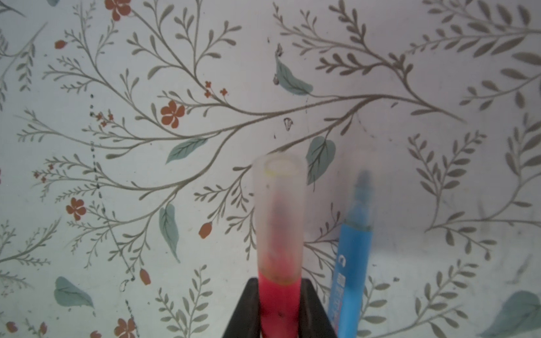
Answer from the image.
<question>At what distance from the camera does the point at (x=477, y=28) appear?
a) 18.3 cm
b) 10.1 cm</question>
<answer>b</answer>
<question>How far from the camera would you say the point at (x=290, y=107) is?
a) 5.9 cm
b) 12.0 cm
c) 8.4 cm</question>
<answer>b</answer>
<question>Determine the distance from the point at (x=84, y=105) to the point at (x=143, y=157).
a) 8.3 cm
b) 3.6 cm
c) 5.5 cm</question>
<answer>c</answer>
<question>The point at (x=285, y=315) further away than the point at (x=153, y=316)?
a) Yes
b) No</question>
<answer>b</answer>
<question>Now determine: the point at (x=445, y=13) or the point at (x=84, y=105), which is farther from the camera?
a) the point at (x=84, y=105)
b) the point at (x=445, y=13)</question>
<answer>a</answer>
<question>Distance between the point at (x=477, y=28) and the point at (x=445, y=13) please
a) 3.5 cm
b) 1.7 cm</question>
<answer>b</answer>
